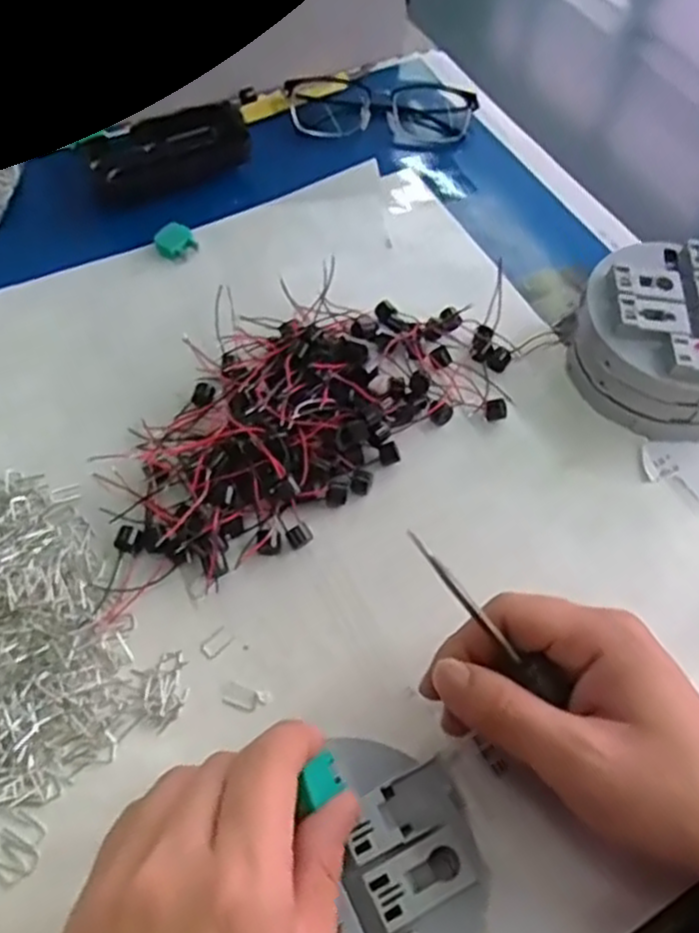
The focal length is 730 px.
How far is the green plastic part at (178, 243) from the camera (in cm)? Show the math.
Edges: (157, 251), (192, 231)
True size ≈ 2.6 cm
Apparent size = √((192 − 157)² + (251 − 231)²) = 40 px
Depth = focal length × true size ÷ apparent size = 730 × 2.6 ÷ 40 = 47.5 cm
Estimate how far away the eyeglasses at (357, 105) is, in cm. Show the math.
Edges: (287, 97), (478, 106)
True size ≈ 14.5 cm
Apparent size = √((478 − 287)² + (106 − 97)²) = 191 px
Depth = focal length × true size ÷ apparent size = 730 × 14.5 ÷ 191 = 55.4 cm
